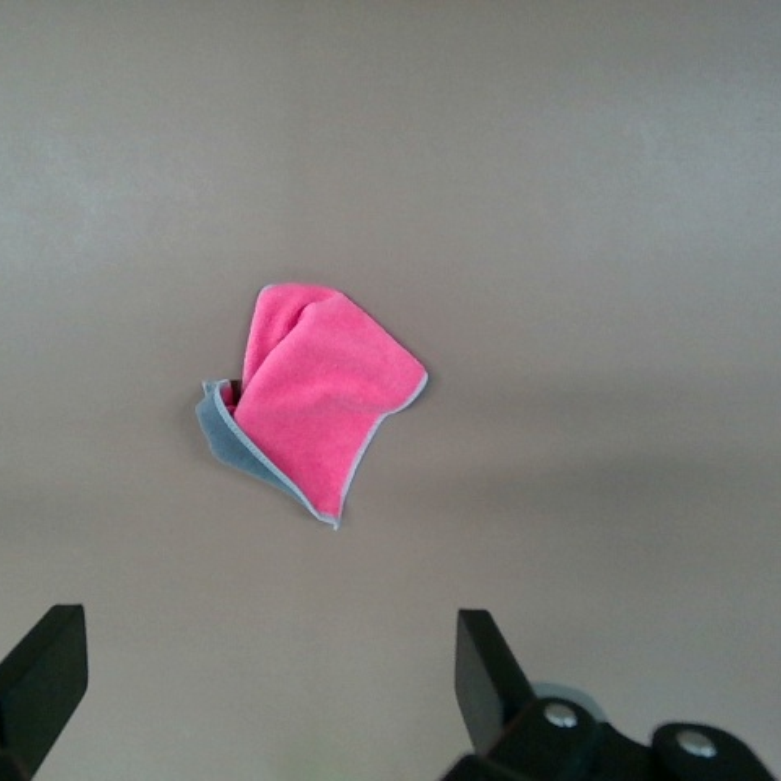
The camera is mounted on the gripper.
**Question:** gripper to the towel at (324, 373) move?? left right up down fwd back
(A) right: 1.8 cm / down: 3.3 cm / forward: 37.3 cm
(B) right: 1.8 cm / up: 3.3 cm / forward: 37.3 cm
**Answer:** B

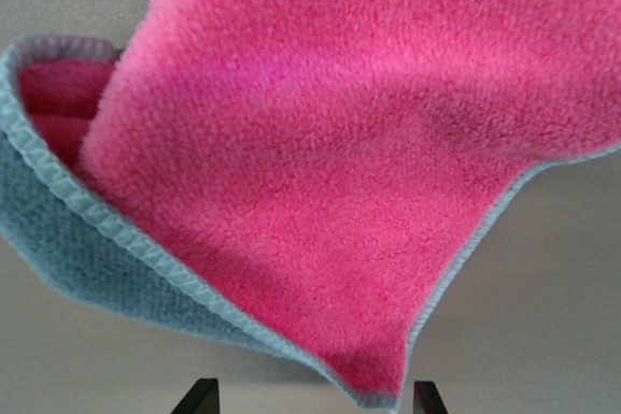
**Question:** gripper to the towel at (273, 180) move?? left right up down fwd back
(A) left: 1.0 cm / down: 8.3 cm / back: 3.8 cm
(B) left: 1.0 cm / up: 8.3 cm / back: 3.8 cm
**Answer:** B

